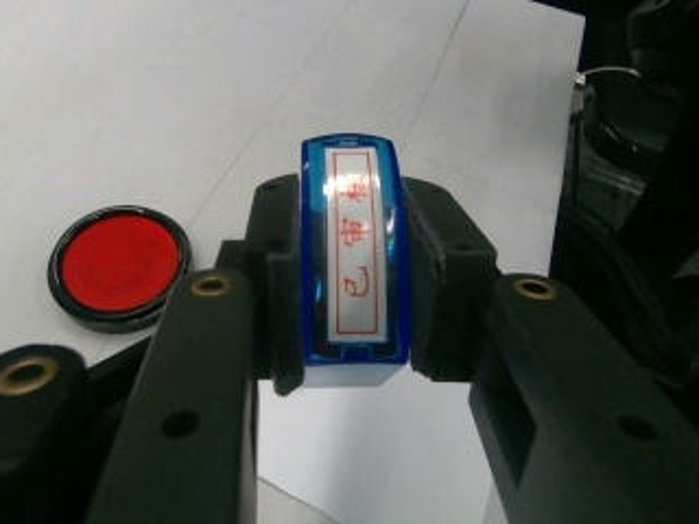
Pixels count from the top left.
Do you think the point at <350, 118> or the point at <313, 29> is closer to the camera?
Answer: The point at <350, 118>
What's the camera's distance to the blue stamp at <357, 263>?
Answer: 0.101m
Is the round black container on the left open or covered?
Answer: It is open, with its red surface exposed.
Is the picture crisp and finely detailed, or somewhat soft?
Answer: The picture is somewhat soft and grainy.
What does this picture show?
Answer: A black robotic gripper holds a blue stamp with red characters on its label above a white surface, with a round red ink pad lying to the left.
